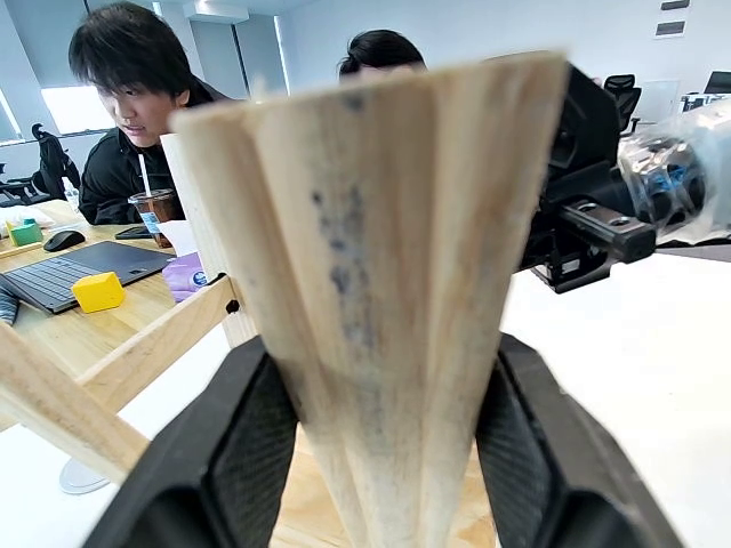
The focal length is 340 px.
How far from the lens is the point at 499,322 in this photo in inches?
2.48

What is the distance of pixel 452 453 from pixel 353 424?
0.03m

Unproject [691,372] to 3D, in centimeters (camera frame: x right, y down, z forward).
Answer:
(27.8, 6.4, 30.3)

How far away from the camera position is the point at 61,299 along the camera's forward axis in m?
0.49

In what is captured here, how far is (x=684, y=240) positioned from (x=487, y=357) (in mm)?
173

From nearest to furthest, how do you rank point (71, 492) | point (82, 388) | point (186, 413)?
point (186, 413), point (82, 388), point (71, 492)

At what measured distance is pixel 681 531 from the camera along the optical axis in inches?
7.82

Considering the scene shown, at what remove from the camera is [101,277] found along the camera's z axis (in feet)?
1.60

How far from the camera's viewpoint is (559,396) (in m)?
0.06

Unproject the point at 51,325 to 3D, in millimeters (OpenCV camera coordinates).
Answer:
(-417, 33, 443)

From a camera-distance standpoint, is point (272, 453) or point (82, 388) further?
point (82, 388)

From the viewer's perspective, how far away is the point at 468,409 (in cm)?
7.3

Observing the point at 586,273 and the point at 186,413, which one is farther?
the point at 586,273

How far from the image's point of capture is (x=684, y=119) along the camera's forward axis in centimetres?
16.8

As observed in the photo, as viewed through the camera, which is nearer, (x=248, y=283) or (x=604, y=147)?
(x=248, y=283)

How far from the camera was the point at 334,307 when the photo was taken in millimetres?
60

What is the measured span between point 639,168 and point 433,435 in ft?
0.55

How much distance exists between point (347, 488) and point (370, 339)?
55 mm

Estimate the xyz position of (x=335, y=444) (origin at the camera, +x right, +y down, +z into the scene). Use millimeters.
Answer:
(-10, 35, 84)

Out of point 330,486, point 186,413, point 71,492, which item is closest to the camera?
point 186,413

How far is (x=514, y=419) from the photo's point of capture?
0.06 meters

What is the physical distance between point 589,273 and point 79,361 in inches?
18.72

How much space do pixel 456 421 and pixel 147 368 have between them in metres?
0.18
